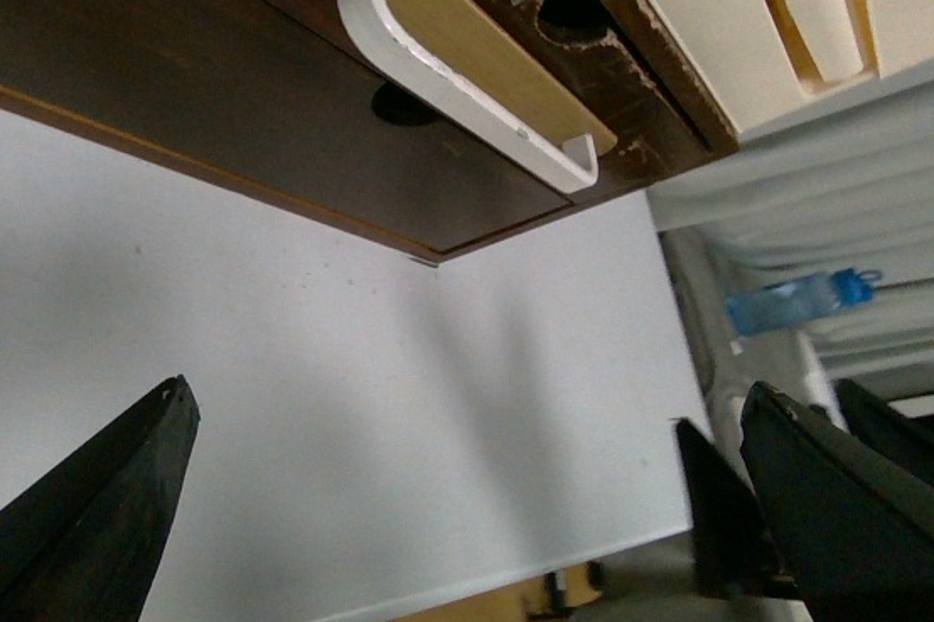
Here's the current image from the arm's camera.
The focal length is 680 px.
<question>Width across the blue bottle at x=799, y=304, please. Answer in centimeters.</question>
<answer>6.2cm</answer>
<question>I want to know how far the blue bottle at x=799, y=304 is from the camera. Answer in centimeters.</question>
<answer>92.9cm</answer>
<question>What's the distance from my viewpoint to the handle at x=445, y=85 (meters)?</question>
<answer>0.221m</answer>
